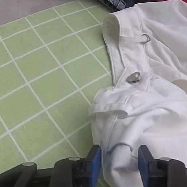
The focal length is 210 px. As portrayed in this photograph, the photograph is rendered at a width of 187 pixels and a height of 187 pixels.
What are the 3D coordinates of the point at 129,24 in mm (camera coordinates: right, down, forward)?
(49, -99, 283)

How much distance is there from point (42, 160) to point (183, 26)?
0.890ft

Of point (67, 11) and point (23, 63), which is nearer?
point (23, 63)

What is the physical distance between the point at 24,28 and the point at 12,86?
9.3cm

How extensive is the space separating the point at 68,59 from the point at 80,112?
0.242 feet

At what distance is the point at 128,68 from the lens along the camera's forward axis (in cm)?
26.2

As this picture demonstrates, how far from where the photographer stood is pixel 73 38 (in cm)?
28.5

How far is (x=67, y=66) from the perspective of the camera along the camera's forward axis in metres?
0.260

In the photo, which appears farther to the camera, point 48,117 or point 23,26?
point 23,26

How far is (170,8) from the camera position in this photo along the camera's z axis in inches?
11.55

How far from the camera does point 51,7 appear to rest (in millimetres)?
305

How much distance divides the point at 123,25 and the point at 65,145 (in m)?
0.177

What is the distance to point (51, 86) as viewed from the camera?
0.241 meters

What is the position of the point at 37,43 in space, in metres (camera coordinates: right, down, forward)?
(-0.076, -0.066, 0.266)

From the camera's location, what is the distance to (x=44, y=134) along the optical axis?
0.699 feet

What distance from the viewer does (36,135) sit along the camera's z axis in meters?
0.210

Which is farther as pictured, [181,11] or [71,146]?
[181,11]
